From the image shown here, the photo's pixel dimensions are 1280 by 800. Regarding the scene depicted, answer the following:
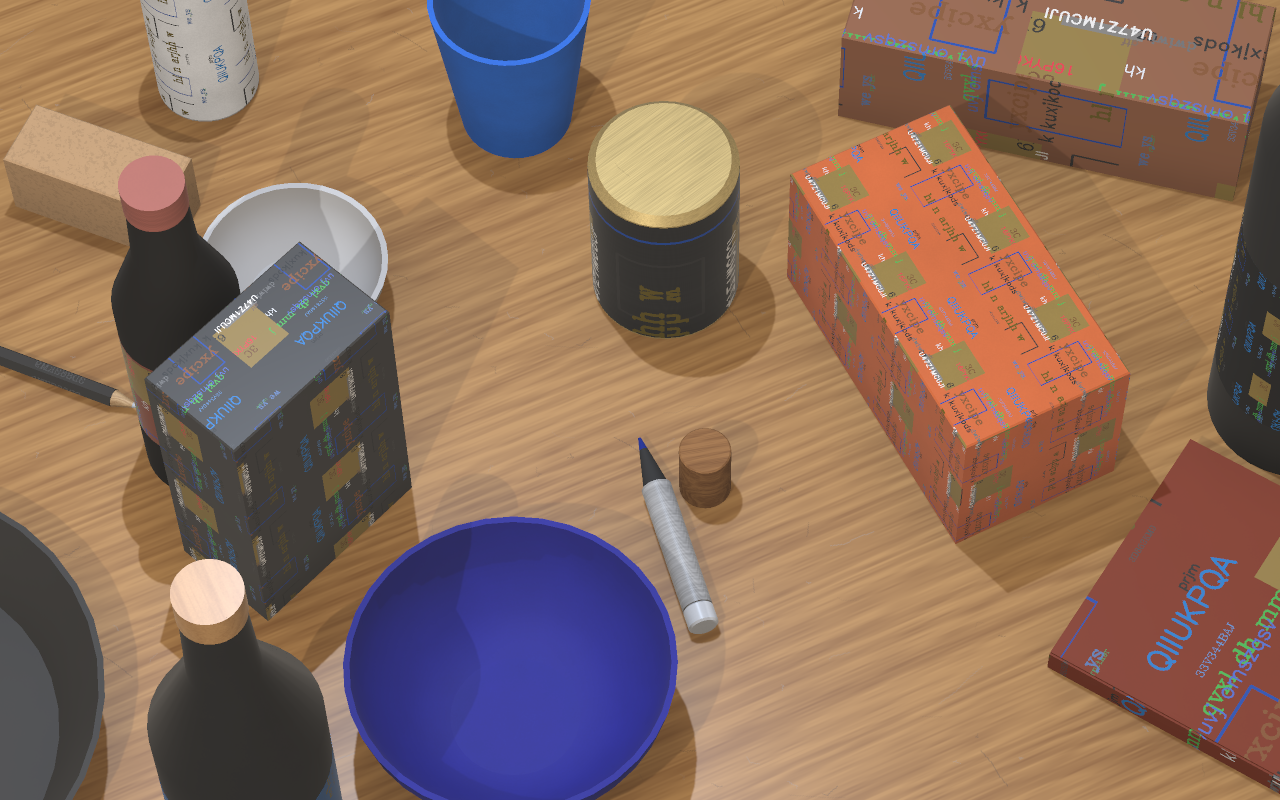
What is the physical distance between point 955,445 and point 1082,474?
10.0cm

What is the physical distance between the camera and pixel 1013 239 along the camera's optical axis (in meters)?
1.932

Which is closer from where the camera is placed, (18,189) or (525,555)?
(525,555)

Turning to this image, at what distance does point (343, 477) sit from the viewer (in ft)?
6.250

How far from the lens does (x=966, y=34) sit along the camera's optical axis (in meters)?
2.025

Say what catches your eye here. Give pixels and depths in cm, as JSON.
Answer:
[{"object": "cup", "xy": [514, 90], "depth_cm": 200.7}, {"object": "box", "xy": [79, 172], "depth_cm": 202.1}]

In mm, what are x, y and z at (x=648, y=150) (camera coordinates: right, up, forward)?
(4, 121, 1943)

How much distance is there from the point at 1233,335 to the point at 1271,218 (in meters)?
0.114

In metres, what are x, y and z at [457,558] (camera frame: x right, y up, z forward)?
(-0.087, -0.075, 1.907)

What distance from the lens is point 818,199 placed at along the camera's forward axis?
1.946m

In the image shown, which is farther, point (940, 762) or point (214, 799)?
point (940, 762)

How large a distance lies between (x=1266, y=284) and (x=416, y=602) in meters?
0.426

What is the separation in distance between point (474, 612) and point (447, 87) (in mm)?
320

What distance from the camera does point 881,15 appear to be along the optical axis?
6.665 feet

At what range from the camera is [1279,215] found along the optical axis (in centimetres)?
180.3

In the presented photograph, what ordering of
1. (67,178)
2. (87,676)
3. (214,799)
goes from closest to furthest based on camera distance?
(214,799), (87,676), (67,178)

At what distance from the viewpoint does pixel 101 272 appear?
2.043m

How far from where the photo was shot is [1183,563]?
76.03 inches
